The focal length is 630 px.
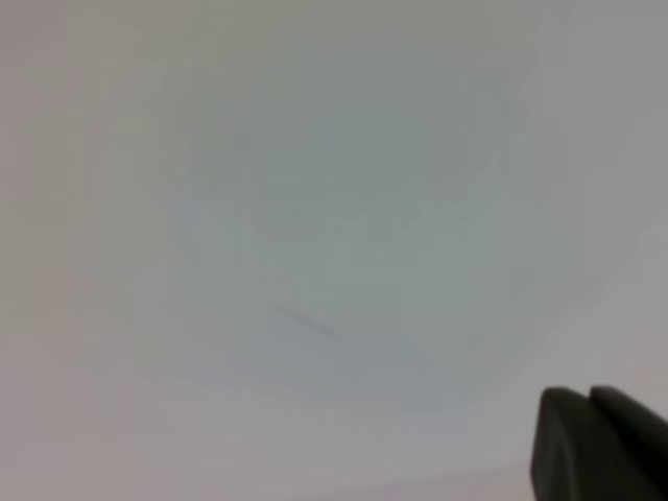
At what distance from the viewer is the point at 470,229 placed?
44.4 centimetres

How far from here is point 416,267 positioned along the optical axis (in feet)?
1.488

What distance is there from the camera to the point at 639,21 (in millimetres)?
393

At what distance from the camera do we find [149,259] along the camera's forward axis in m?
0.426

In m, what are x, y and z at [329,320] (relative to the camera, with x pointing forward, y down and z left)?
(0.467, 0.038, -0.005)

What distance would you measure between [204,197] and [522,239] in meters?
0.224

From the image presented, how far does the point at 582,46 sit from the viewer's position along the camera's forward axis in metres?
0.395

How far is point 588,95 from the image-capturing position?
0.410 metres

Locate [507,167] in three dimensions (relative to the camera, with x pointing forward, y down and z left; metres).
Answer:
(0.426, -0.068, -0.124)

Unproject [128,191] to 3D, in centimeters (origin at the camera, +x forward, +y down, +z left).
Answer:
(40.3, -4.9, 12.3)

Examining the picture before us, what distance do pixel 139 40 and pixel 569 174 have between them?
28.8cm

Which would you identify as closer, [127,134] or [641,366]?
[127,134]

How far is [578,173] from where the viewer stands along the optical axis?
0.435m

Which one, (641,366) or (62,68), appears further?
(641,366)

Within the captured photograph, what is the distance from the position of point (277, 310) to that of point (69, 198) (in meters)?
0.157

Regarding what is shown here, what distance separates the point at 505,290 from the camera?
472 mm

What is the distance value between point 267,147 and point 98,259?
135 millimetres

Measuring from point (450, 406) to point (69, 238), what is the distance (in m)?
0.318

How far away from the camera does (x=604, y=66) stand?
403 millimetres

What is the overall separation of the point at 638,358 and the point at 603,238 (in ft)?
0.402
